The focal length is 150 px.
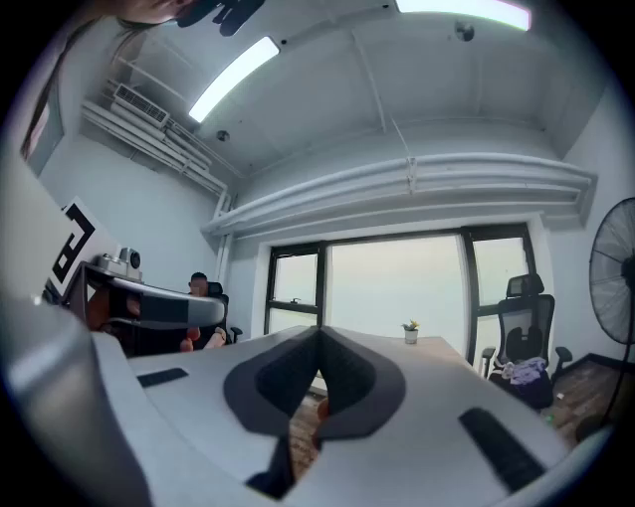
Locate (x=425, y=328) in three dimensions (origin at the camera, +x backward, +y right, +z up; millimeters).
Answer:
(-1269, 1116, -784)

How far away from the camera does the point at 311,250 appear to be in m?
2.08

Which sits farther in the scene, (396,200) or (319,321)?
(319,321)

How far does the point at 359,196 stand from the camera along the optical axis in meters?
1.31

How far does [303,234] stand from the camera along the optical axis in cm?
185.5

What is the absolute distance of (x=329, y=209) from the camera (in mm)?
1684

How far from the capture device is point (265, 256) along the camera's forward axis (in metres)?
2.28

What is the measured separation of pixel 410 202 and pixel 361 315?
1339 millimetres

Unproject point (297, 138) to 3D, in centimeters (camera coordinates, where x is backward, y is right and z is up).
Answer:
(-196.5, -31.8, 175.9)

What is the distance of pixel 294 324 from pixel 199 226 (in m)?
2.28

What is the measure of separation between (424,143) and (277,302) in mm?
2823

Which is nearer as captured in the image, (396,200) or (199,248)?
(396,200)

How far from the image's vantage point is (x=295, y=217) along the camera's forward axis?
1914mm

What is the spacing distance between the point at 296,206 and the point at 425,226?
1.38 meters

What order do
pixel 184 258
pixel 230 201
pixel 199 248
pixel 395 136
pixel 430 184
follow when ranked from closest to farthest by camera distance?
pixel 430 184 → pixel 395 136 → pixel 184 258 → pixel 199 248 → pixel 230 201

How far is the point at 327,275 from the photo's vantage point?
1918 mm

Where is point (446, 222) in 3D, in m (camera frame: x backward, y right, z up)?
(-1.181, 1.253, 0.303)

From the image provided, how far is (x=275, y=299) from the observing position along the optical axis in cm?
221.2

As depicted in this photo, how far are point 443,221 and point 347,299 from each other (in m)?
1.34

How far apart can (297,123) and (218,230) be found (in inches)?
82.77

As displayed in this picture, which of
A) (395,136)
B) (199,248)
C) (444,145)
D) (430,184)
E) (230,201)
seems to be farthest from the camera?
(230,201)

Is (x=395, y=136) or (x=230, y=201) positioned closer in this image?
(x=395, y=136)

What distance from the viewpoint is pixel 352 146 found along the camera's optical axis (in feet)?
5.61
